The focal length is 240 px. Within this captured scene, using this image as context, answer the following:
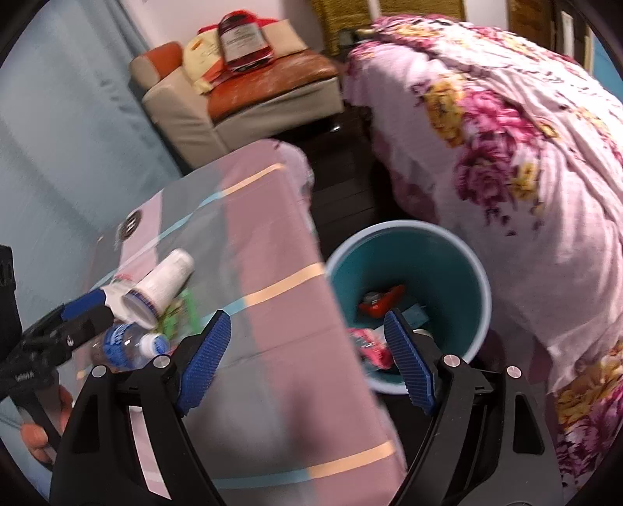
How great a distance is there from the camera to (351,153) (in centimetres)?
114.8

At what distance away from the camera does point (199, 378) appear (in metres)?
0.075

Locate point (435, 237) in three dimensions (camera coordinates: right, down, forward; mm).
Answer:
(183, -20, 310)

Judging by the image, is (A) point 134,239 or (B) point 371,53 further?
(B) point 371,53

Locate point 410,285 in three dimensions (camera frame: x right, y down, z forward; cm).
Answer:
(20.6, 6.9, 44.4)

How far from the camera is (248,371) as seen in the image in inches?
9.08

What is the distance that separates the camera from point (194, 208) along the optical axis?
0.394 m

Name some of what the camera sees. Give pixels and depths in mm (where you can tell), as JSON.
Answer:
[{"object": "cup", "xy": [163, 280], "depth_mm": 259}, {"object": "pink wrapper", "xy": [370, 346]}, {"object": "bin", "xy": [447, 272], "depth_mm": 326}, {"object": "red packet", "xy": [384, 299], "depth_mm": 463}]

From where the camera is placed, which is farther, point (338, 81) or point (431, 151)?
point (338, 81)

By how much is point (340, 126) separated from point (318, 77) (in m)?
0.402

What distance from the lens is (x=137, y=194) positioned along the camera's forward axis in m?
0.739

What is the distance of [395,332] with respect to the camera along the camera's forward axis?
0.098 meters

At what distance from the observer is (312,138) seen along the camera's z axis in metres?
1.275

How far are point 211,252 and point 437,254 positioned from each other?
335mm

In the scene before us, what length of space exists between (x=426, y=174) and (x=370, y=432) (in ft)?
1.580

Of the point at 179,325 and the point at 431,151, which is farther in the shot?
the point at 431,151

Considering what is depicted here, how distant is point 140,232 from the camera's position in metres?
0.421

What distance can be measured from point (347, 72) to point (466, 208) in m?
0.575
